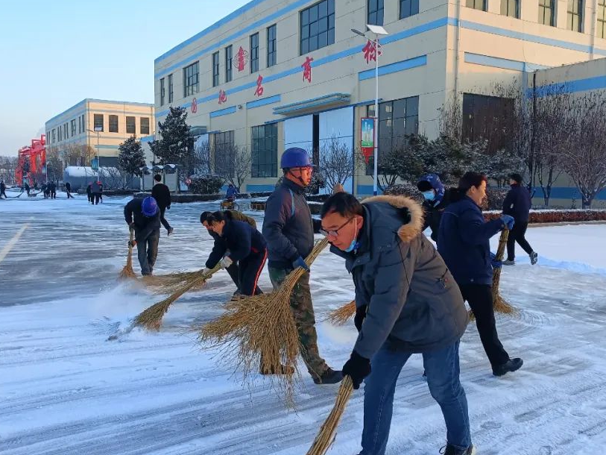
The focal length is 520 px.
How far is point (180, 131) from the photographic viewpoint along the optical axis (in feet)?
144

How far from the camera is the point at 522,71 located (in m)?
26.6

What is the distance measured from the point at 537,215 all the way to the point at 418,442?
54.8 ft

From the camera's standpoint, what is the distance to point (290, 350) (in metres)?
3.86

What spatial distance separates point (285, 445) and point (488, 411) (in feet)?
5.23

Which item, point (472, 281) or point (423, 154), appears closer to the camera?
point (472, 281)

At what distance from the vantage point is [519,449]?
3389mm

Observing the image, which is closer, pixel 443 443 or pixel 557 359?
pixel 443 443

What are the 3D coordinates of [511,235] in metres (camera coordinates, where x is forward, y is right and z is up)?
(10.62, 4.17, -0.15)

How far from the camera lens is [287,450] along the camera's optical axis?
328 centimetres

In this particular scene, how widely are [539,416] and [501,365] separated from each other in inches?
28.9

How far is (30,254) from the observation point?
37.9 ft

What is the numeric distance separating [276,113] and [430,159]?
59.6 feet

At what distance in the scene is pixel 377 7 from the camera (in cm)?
2872

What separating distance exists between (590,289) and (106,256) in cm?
939

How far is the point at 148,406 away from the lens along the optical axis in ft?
12.6

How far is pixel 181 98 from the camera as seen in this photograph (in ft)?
174

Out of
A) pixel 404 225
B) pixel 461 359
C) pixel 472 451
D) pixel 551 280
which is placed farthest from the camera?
pixel 551 280

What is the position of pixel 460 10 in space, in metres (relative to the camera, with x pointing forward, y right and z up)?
(24.64, 7.37, 10.23)

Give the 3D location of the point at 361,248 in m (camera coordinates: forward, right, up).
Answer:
(2.56, 0.29, -0.10)

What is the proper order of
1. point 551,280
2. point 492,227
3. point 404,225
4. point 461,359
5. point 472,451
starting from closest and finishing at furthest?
point 404,225 < point 472,451 < point 492,227 < point 461,359 < point 551,280

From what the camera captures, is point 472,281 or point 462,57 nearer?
point 472,281

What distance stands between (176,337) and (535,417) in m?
3.45
